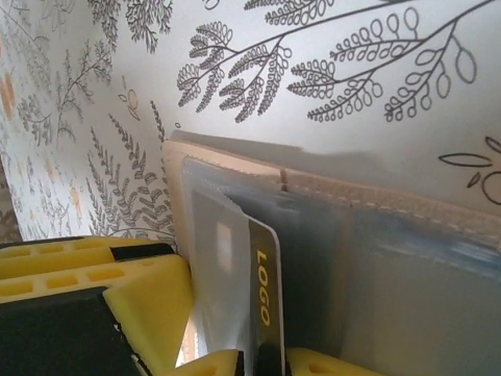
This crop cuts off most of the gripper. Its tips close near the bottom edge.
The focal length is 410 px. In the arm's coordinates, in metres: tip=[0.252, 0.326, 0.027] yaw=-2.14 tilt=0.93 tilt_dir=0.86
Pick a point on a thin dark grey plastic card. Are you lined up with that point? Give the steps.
Thin dark grey plastic card: pixel (267, 284)
Spot straight below the gripper: (263, 367)
Offset right in the picture ~ 0.000 m
Offset up in the picture ~ 0.022 m
Picture right, in the arm's axes = (cos(yaw), sin(yaw)) = (cos(-2.14), sin(-2.14)) = (-0.539, -0.842)
Picture up, in the arm's axes = (-sin(yaw), cos(yaw)) = (0.842, -0.539)
Move = offset right * picture right + offset up * picture up = 0.000 * (-0.539, -0.842) + 0.022 * (0.842, -0.539) = (0.019, -0.012) m
Goal = tip + move = (0.252, 0.326) + (0.019, -0.012) = (0.271, 0.314) m
Distance to move = sqrt(0.019**2 + (-0.012)**2) = 0.022 m
Lined up (within 0.02 m)? 0.022 >= 0.02, so no
